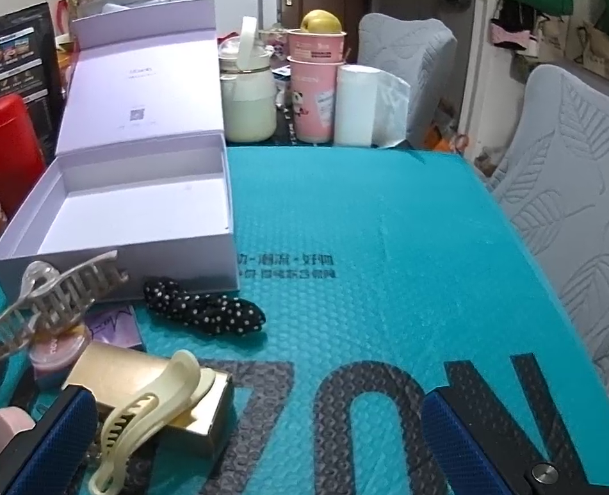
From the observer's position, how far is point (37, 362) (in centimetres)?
22.1

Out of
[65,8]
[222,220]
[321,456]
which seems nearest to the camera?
[321,456]

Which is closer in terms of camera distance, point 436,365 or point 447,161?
point 436,365

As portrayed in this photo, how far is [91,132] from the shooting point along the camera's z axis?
0.437m

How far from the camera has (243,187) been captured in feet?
1.516

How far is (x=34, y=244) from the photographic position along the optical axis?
1.139 ft

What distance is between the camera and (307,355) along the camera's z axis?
0.909ft

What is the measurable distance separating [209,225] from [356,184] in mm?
186

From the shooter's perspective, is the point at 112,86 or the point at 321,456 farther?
the point at 112,86

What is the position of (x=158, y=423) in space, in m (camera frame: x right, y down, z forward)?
(-0.072, 0.088, 0.174)

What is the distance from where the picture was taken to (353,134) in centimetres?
57.3

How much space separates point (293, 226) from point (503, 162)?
0.393 metres

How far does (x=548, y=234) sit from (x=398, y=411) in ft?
1.165

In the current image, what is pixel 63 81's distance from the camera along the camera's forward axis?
1.535 feet

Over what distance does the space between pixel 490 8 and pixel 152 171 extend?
1908 mm

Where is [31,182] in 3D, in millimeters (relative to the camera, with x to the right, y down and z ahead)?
(-337, -87, 403)

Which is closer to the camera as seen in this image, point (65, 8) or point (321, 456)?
point (321, 456)

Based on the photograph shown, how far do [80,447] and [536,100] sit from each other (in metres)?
0.656

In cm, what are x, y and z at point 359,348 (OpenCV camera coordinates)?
(4.2, 7.4, 28.4)

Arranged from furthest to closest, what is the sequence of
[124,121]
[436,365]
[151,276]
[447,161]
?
1. [447,161]
2. [124,121]
3. [151,276]
4. [436,365]

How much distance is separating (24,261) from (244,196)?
25.2 cm

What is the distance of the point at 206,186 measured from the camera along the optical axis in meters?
0.464

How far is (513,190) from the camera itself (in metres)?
0.536
